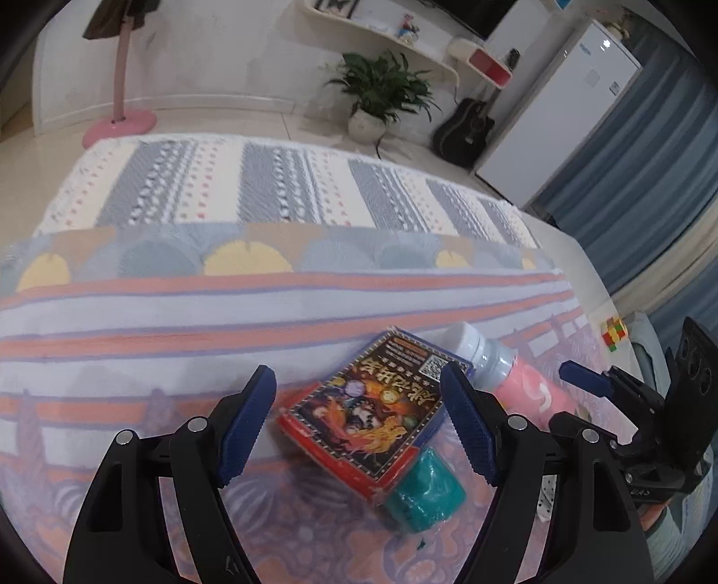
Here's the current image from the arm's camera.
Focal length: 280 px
1. Pixel (448, 378) is it farther from camera than pixel (465, 487)? True or false?
False
2. Nearer to camera: pixel (352, 126), or the card box at (366, 411)?
The card box at (366, 411)
3. What distance separates pixel (489, 131) from the camera?
~156.8 centimeters
